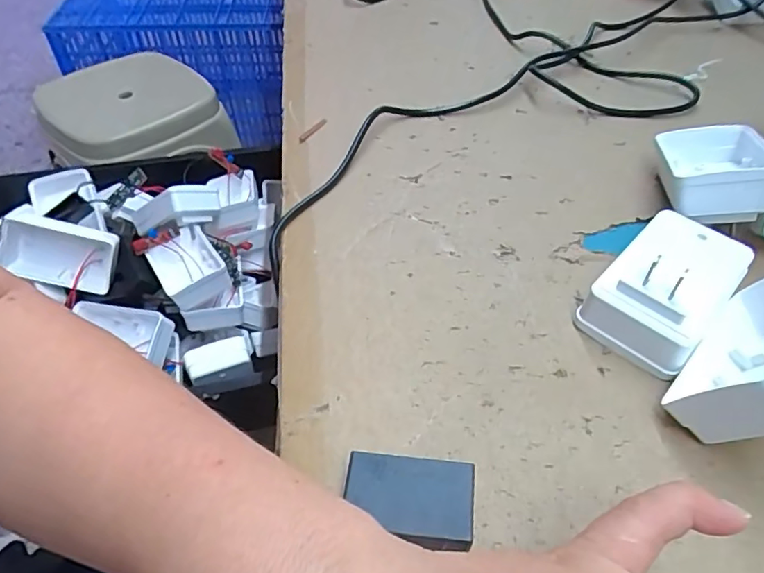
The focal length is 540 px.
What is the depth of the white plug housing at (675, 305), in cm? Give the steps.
Opposite edges: (707, 227), (618, 354)
Physical size ~ 7.8 cm
Apparent size = sqrt((707 - 618)**2 + (354 - 227)**2) = 155 px
Depth = focal length * physical size / apparent size = 540 * 7.8 / 155 = 27.2 cm
